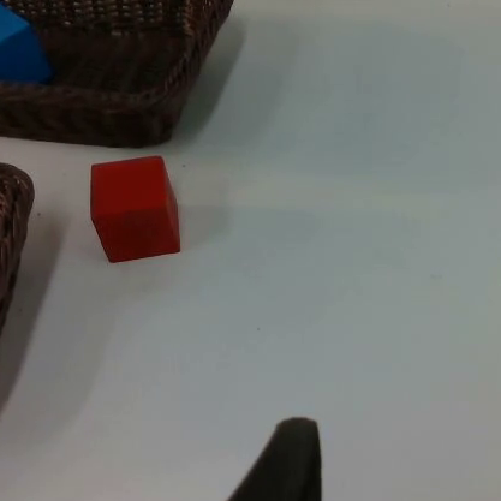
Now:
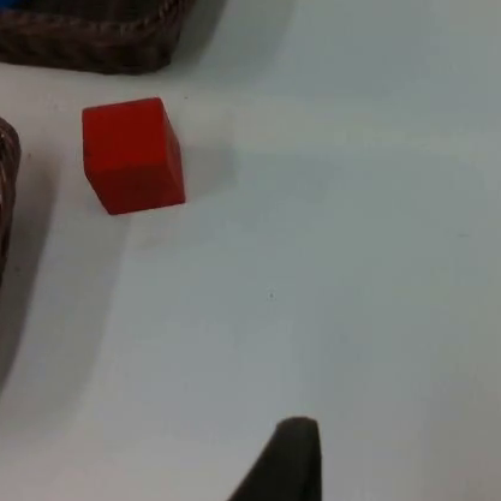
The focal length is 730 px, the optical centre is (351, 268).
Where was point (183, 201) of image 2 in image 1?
[179, 250]
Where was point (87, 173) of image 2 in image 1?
[92, 218]
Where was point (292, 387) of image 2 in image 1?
[278, 409]
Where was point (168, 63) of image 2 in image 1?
[169, 137]
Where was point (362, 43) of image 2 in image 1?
[344, 121]
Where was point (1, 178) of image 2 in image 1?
[16, 216]
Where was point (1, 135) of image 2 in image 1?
[18, 181]
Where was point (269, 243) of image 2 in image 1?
[259, 284]
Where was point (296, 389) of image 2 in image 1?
[282, 411]
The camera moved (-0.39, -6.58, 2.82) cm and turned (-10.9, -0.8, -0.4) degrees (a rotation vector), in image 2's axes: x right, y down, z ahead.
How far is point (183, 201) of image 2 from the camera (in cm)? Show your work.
Same point in image 1: (179, 250)
Lens distortion: small
Corrected for the turn = (179, 250) rotated by (10.9, 0.8, 0.4) degrees = (186, 108)
Disparity in y = 108 - 201 = -93 px
Pixels from centre = 108 - 268 = -160 px
Depth = (focal length × move down - pixels from centre × move ahead) / disparity = (730 × (-6.58) - (-160) × 2.82) / (-93) = (-4803.4 - (-451.2)) / (-93) = -4352.2 / (-93) = 46.8 cm
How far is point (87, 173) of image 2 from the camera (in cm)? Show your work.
Same point in image 1: (92, 218)
Lens distortion: small
Corrected for the turn = (92, 218) rotated by (10.9, 0.8, 0.4) degrees = (96, 74)
Disparity in y = 74 - 173 = -99 px
Pixels from centre = 74 - 268 = -194 px
Depth = (focal length × move down - pixels from centre × move ahead) / disparity = (730 × (-6.58) - (-194) × 2.82) / (-99) = (-4803.4 - (-547.08)) / (-99) = -4256.32 / (-99) = 43.0 cm
